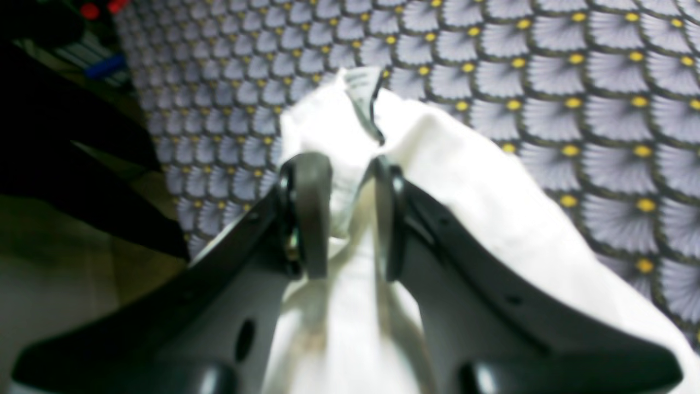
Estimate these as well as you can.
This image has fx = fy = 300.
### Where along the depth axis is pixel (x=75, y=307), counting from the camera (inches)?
About 48.9 in

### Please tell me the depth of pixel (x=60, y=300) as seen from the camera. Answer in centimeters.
About 121.8 cm

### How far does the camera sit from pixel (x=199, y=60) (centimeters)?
About 30.2 cm

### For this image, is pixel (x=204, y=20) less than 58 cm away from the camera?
Yep

